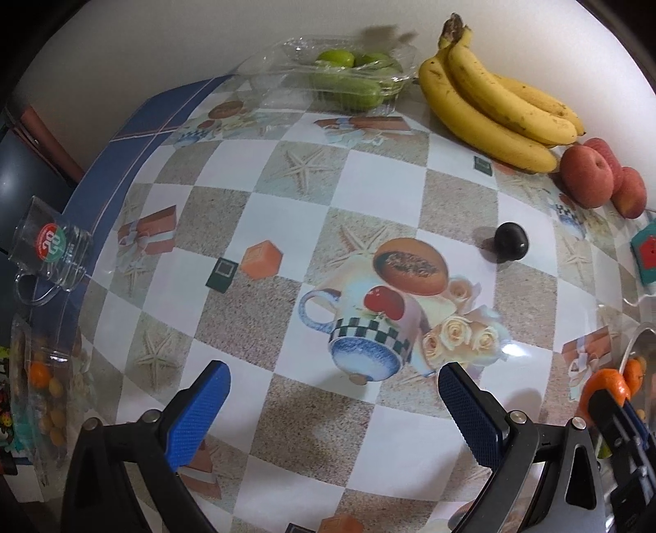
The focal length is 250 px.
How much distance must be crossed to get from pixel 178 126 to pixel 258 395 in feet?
1.155

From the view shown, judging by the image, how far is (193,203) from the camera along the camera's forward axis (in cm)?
19.5

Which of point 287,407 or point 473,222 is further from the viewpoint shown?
point 473,222

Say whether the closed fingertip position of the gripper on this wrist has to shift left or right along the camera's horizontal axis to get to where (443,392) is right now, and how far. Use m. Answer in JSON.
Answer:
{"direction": "right", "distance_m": 0.053}

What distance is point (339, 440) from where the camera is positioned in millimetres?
137

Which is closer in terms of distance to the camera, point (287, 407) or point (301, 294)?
point (287, 407)

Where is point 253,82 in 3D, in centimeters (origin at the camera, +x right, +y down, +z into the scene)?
(-9.0, -23.4, 20.4)

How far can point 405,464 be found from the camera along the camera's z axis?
0.128 meters

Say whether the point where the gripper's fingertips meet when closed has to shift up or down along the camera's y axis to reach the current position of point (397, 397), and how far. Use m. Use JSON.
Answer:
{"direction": "down", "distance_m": 0.032}

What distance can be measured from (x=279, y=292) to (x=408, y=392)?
10.7cm

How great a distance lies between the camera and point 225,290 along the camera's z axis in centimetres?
17.0

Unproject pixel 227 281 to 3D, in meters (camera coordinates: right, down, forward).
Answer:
(-0.076, -0.005, 0.172)

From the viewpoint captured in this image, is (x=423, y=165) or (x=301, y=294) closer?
(x=301, y=294)

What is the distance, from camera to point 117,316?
17.3 cm

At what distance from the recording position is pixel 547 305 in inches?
5.75

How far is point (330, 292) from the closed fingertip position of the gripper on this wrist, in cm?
4.7

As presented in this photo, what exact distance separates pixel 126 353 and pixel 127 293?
5.6 cm

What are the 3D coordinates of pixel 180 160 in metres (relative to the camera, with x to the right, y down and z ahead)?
(-0.166, -0.141, 0.213)

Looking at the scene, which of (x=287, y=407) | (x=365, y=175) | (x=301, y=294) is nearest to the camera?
(x=287, y=407)

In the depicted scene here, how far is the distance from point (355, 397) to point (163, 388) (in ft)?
0.476

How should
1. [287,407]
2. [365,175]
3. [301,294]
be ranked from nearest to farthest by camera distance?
[287,407] < [301,294] < [365,175]

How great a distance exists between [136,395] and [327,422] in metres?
0.163

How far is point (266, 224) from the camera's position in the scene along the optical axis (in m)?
0.182

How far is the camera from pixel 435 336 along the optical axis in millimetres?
151

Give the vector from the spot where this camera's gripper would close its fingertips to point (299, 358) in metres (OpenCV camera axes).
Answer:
(-0.021, 0.009, 0.023)

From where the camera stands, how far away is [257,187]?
191 mm

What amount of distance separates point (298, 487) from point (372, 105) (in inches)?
13.12
